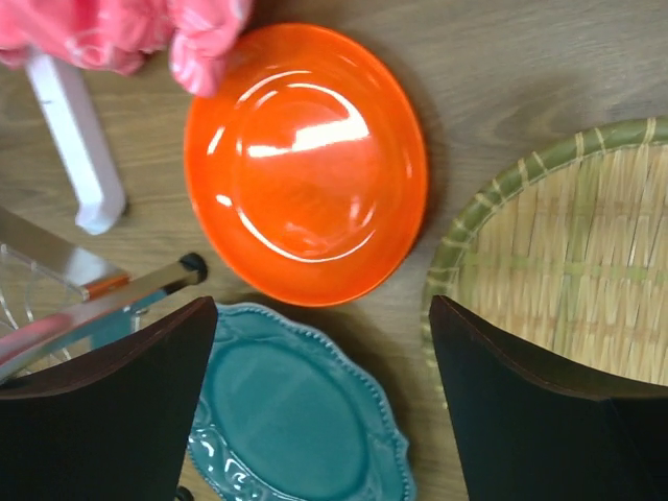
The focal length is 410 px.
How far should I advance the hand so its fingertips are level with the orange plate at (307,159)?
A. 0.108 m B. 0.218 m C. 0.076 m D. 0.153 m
A.
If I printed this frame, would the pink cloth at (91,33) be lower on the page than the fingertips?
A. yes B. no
B.
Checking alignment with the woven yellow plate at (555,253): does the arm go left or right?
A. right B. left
A.
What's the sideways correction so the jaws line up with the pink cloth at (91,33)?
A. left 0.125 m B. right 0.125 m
A.
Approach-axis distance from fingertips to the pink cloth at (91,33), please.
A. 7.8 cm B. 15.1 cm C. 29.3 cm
B.
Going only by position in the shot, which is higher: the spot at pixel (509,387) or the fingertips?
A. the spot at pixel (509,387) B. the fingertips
B.
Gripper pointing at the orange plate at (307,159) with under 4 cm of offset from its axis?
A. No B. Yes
B.
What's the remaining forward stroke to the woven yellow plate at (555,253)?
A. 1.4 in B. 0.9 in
A.
